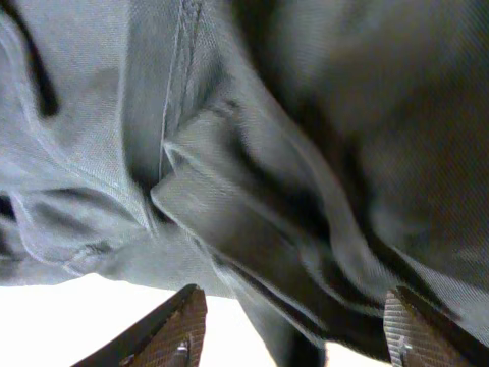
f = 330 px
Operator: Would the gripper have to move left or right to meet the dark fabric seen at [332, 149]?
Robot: right
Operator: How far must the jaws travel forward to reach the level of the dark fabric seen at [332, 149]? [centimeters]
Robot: 4.3 centimeters
